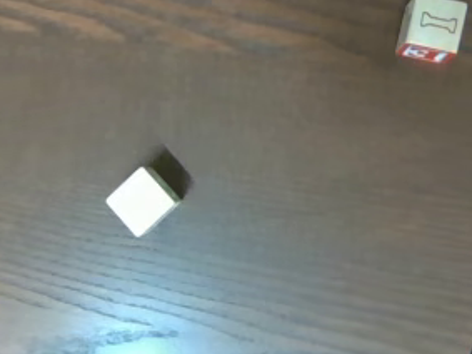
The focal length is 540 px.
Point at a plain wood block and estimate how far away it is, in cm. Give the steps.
Position in the image: (142, 199)
Endpoints: (122, 220), (162, 182)
Size in pixels = sqrt((162 - 122)^2 + (220 - 182)^2) = 55 px
Physical size ≈ 3.3 cm
Depth = focal length * physical size / size in pixels = 540 * 3.3 / 55 = 32.4 cm
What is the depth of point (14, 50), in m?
0.365
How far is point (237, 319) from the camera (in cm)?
33.9
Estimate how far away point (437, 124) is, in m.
0.334
